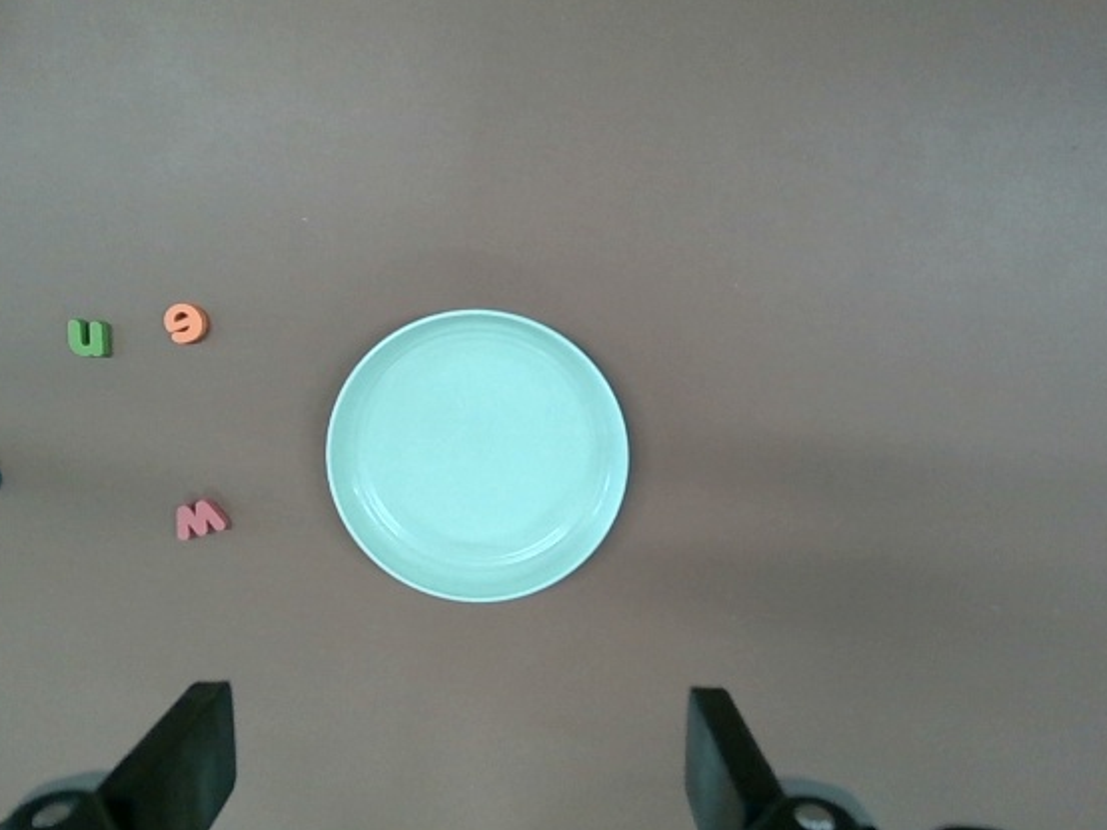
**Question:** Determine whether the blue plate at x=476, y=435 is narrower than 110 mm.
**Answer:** no

